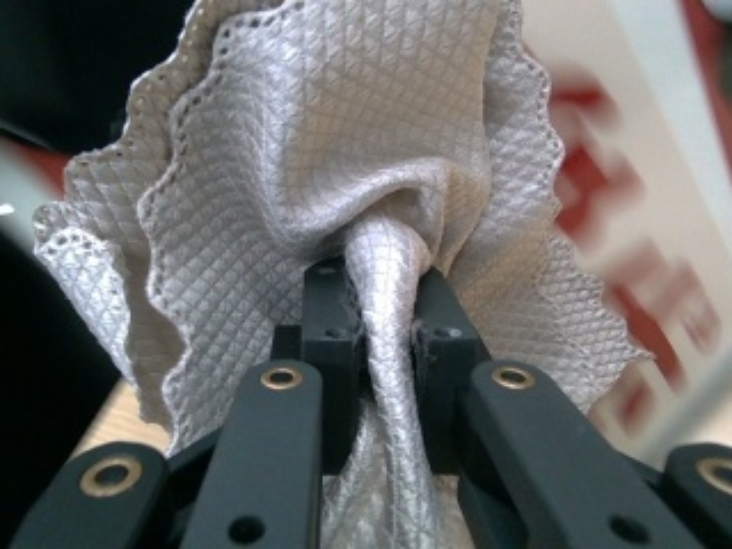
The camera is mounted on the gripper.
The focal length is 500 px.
Prompt: how far is it the spot at pixel <126, 504> to the grey cloth located at <337, 147>
Report lengths in mm. Digits only.
Response: 66

Prompt: distance from the spot at pixel <545, 197> to the spot at pixel <662, 426> (mm)? Digits only.
Response: 101

Prompt: I'd like to know the distance between the spot at pixel <85, 259> and the spot at pixel <298, 271>. Report lengths in mm. Digits only.
Response: 41

Prompt: What's the distance to the grey cloth located at <337, 147> from the camera position (mm)? Digits only.
Response: 92

Prompt: Okay, the spot at pixel <126, 504> versus the spot at pixel <85, 259>: which one's closer to the camera?
Response: spot at pixel <126, 504>

Prompt: Is the spot at pixel <662, 426> or is the spot at pixel <538, 122> the farther one from the camera?
Response: spot at pixel <662, 426>

Prompt: Tell me the distance from the viewpoint to the spot at pixel <147, 209>. Report lengths in mm. Digits only.
Response: 86

Prompt: What is the distance between the camera and the spot at pixel <545, 197> (mm)? Digits only.
Response: 113

